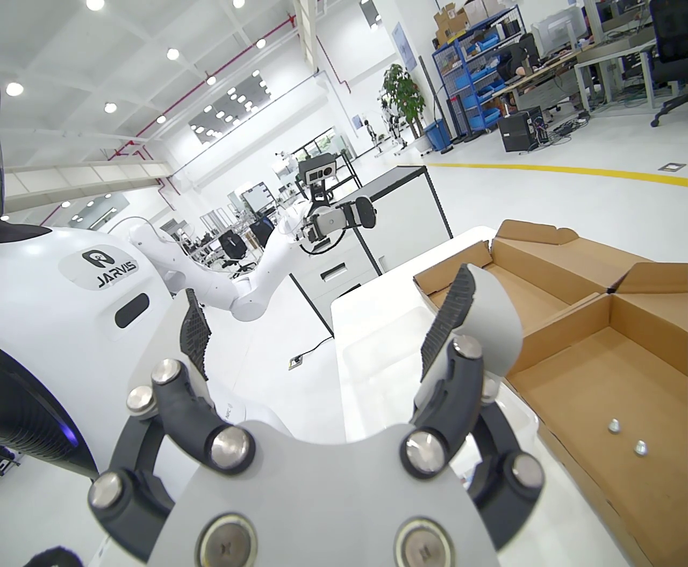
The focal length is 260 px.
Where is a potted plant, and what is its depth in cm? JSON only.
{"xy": [405, 93], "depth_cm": 416.9}
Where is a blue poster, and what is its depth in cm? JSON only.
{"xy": [400, 38], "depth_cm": 386.8}
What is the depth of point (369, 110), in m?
5.82
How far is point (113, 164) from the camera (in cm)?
550.3
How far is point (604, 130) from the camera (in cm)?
231.3
